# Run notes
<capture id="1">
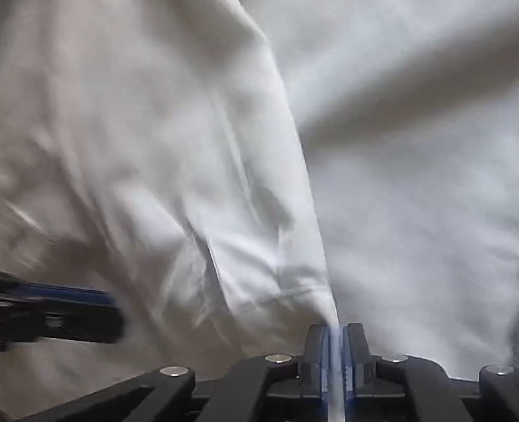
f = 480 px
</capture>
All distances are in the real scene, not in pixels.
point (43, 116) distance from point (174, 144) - 0.12 metres
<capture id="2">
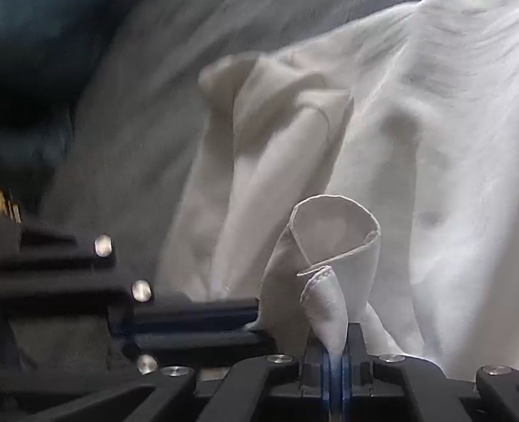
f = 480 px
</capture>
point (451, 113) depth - 0.22 metres
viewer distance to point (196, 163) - 0.38 metres
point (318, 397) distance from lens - 0.09 metres
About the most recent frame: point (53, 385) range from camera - 0.15 metres
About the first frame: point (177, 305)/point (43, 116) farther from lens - point (43, 116)
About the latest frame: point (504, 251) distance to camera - 0.17 metres
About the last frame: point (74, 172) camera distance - 0.59 metres
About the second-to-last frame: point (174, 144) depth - 0.21 metres
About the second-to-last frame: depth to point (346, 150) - 0.19 metres
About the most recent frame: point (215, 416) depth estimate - 0.07 metres
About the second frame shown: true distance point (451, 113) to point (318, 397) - 0.18 metres
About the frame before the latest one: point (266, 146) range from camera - 0.19 metres
